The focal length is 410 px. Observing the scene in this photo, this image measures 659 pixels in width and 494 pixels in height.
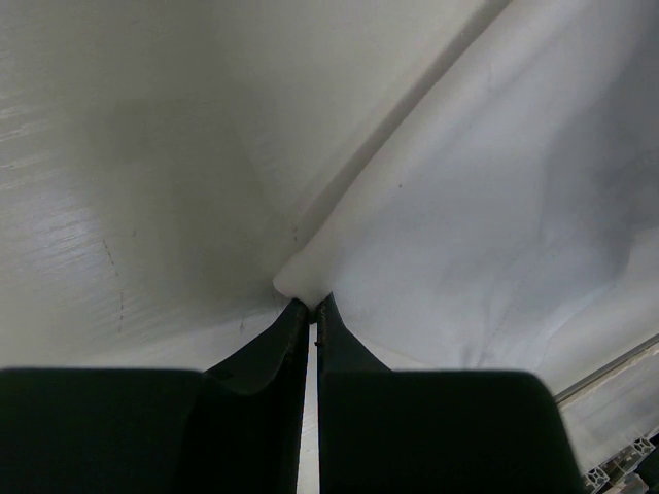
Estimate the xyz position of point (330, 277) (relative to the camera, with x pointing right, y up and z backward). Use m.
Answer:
(0.000, -0.010, -0.146)

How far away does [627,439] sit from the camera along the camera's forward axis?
74.3 cm

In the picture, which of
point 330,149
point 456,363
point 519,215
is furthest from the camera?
point 456,363

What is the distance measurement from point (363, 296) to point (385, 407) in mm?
130

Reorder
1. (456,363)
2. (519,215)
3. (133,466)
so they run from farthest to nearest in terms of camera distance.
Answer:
(456,363) > (519,215) > (133,466)

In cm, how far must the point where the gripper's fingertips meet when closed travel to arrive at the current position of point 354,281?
1.7

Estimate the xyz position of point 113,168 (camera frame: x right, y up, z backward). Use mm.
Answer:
(-52, 20, -97)

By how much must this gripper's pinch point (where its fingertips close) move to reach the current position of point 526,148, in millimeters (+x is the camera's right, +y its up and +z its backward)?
(81, 56, -4)

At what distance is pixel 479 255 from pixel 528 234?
0.094 ft

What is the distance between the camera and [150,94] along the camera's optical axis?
9.1 centimetres

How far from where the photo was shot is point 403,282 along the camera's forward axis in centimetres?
16.8

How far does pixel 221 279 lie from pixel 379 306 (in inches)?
2.75

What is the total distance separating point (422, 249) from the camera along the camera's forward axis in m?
0.161

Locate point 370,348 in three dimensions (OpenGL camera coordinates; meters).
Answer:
(0.019, -0.045, -0.188)

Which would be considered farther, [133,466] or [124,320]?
[124,320]

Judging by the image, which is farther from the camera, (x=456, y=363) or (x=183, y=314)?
(x=456, y=363)

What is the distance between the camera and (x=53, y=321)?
114mm

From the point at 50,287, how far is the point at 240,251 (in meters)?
0.052

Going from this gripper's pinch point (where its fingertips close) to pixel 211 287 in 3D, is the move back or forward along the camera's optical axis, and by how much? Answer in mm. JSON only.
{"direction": "back", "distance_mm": 19}

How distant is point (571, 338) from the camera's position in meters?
0.299

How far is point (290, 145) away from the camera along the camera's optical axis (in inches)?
4.46

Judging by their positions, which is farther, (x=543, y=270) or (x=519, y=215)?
(x=543, y=270)

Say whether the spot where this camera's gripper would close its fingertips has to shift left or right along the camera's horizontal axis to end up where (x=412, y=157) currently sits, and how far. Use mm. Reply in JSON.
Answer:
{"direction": "right", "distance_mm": 32}

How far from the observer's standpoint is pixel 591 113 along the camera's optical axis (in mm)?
158

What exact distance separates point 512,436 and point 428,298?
0.157 m

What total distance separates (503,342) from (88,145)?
9.47 inches

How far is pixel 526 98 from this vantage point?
0.455ft
